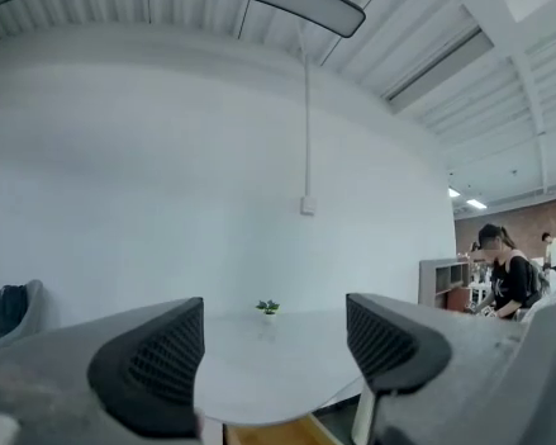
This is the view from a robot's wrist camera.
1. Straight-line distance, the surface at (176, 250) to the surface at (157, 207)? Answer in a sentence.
A string stretched from the surface at (176, 250) to the surface at (157, 207) would measure 21.2 centimetres.
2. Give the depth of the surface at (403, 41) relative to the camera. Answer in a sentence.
The surface at (403, 41) lies at roughly 88.2 centimetres from the camera.
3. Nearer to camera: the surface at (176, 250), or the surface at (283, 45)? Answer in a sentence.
Of the surface at (176, 250) and the surface at (283, 45), nearest the camera position is the surface at (176, 250).
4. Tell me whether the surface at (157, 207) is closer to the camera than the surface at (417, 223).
yes
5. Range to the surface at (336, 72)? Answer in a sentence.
The distance from the camera to the surface at (336, 72) is 130.7 centimetres.
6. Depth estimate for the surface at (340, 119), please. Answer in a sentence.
The distance between the lens and the surface at (340, 119) is 123.0 centimetres.
